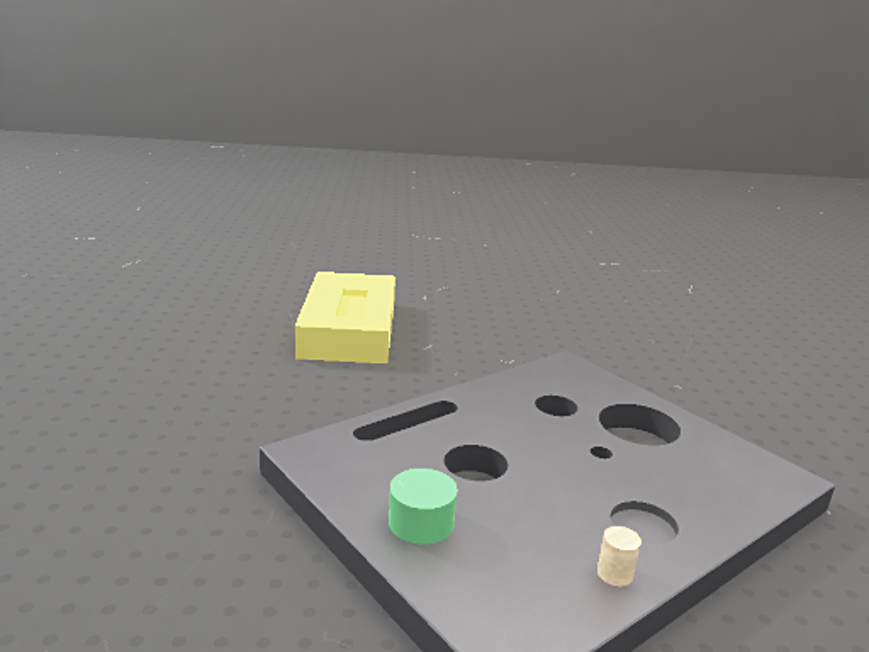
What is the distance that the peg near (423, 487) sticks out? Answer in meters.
0.013 m
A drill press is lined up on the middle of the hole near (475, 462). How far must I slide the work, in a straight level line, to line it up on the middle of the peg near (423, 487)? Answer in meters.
0.041 m
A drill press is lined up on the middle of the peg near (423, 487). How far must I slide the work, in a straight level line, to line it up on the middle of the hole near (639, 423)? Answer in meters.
0.113 m
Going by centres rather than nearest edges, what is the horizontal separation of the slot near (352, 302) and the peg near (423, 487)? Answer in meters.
0.173 m
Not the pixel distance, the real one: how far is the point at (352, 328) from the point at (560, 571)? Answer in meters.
0.174 m
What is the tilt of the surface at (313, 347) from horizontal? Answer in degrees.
90°
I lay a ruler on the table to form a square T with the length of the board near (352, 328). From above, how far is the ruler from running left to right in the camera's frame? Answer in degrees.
2°
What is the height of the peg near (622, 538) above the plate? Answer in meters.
0.013 m
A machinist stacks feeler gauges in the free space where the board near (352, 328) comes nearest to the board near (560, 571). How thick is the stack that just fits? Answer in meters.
0.051 m
